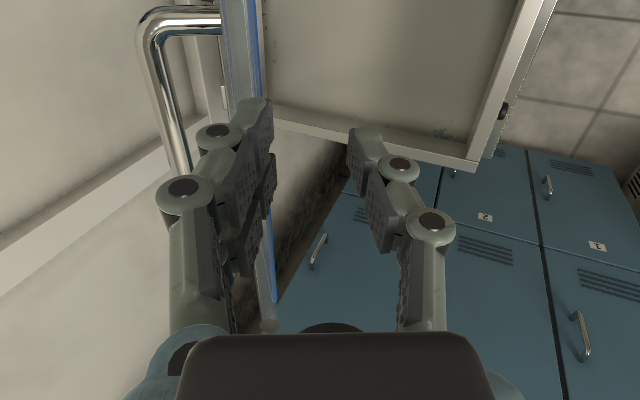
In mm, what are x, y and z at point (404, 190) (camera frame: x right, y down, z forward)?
(29, -3, 116)

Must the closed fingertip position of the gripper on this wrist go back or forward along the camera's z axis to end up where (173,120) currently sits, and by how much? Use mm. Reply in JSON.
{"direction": "forward", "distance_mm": 44}

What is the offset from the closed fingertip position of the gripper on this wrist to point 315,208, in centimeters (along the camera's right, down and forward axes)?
(-1.8, 6.0, 148.9)

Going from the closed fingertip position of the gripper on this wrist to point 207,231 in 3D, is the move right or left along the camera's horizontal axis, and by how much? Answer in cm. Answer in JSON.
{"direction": "left", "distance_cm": 2.3}

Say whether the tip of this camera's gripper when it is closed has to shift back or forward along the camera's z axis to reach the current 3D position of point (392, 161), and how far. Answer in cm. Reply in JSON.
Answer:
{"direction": "back", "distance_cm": 2.0}

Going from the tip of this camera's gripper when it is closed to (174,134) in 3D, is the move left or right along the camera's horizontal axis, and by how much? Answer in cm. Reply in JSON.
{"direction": "left", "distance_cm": 8.0}

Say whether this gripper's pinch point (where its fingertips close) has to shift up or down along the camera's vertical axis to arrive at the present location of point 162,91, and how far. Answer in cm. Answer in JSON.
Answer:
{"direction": "up", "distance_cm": 3.8}

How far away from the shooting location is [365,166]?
128mm

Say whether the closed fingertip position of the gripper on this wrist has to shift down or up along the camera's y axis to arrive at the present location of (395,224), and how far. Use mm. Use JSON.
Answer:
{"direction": "down", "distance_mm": 27}

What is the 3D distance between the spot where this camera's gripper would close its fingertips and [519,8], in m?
0.38

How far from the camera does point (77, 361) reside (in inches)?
21.23

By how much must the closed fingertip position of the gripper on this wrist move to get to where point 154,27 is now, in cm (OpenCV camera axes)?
(-7.4, -6.2, 1.4)

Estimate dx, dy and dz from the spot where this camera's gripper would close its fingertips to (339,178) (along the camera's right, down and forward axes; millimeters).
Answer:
(114, -103, 1764)

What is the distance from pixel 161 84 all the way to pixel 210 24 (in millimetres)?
40

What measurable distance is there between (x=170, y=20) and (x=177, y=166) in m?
0.08

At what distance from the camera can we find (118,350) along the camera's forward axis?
620 mm

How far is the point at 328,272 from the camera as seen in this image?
0.85m

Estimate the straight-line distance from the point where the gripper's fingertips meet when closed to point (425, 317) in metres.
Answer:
0.09

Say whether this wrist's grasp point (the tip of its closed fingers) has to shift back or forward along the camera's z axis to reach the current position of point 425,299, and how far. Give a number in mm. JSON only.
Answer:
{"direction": "back", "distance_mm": 62}
